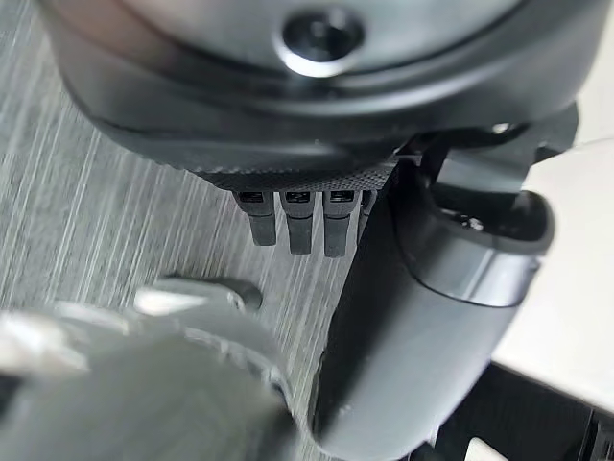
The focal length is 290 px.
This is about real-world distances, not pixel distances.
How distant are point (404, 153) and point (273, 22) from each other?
0.123 feet

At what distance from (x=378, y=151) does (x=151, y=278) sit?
0.533m

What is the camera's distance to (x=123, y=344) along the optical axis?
14.9cm

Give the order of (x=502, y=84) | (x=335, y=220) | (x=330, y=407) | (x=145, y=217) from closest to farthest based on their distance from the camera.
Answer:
(x=502, y=84) → (x=330, y=407) → (x=335, y=220) → (x=145, y=217)

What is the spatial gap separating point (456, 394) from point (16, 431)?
14.5 centimetres

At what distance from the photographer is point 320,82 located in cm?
4.9

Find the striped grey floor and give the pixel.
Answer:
[106, 212]

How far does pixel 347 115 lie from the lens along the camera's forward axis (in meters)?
0.052

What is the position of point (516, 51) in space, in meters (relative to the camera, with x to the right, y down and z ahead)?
(0.029, -0.028, 0.043)

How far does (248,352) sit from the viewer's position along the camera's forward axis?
16.1 cm

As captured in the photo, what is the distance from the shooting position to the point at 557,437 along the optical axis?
0.390m

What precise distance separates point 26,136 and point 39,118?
3.4cm

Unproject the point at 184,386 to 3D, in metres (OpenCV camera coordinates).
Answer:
(-0.060, 0.064, 0.128)

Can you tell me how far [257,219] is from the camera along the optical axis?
147mm

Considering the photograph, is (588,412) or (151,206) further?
(151,206)

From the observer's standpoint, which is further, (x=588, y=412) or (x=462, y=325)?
(x=588, y=412)

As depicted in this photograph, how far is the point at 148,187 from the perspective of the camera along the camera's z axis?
1.583ft

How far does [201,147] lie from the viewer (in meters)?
0.061
